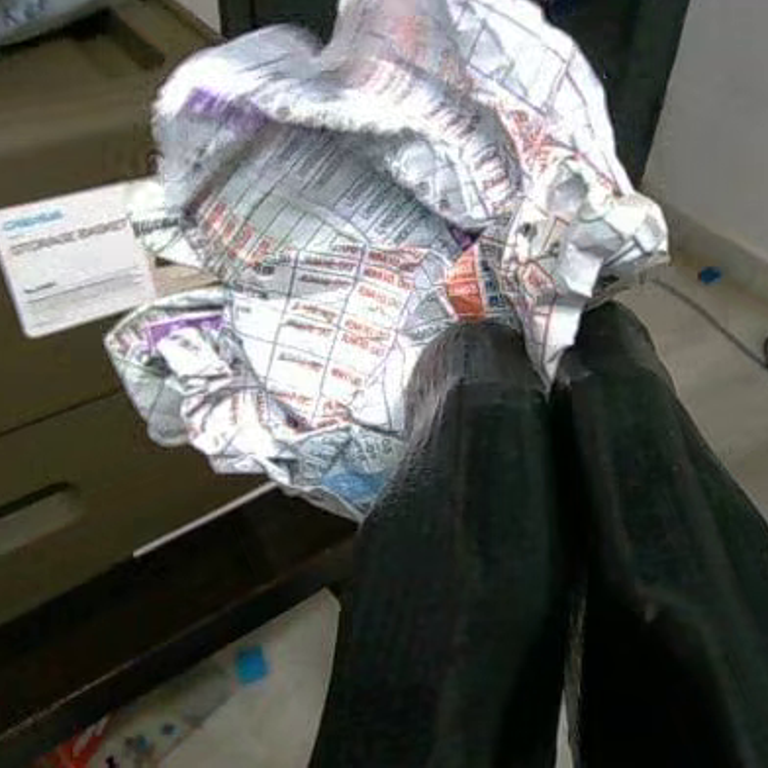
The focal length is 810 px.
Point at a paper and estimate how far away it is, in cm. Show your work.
Location: (75, 263)
Edge pixels: (54, 197), (93, 321)
Size in pixels = sqrt((93 - 54)^2 + (321 - 197)^2) = 130 px
Physical size: about 4.9 cm
Distance = focal length * physical size / size in pixels = 810 * 4.9 / 130 = 30.5 cm
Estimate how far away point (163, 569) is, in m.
0.405
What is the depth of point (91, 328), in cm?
30.8
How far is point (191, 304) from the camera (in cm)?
11.6
